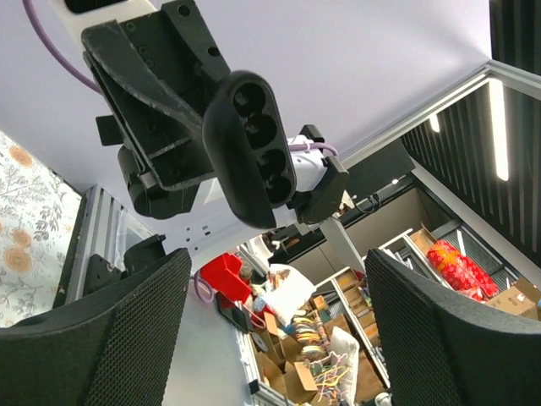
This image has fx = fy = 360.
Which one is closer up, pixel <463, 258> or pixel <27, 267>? Pixel <27, 267>, I think.
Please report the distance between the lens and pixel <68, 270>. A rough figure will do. Roughly 56 centimeters.
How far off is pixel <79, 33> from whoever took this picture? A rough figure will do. 23 centimeters from the camera.
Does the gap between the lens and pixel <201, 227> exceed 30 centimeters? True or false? true
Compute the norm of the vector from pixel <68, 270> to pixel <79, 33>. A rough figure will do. My estimate is 44 centimeters.
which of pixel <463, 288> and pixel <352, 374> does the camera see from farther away Pixel <463, 288>, I'd say.
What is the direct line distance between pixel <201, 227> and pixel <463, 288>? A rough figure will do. My estimate is 381 centimeters.
